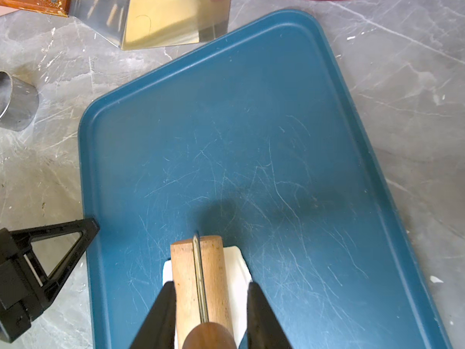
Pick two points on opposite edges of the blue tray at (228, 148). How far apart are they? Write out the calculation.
True span ≈ 27.0 cm
Edges: (91, 215), (389, 191)
Apparent span = √((389 − 91)² + (215 − 191)²) = 299 px
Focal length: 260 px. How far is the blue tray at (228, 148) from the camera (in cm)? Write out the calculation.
Depth = focal length × true span / apparent span = 260 × 27.0 / 299 = 23.5 cm
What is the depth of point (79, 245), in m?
0.246
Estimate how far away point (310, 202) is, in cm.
20.3
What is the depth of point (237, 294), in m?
0.194
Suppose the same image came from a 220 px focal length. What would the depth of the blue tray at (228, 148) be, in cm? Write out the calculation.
Depth = focal length × true span / apparent span = 220 × 27.0 / 299 = 19.9 cm
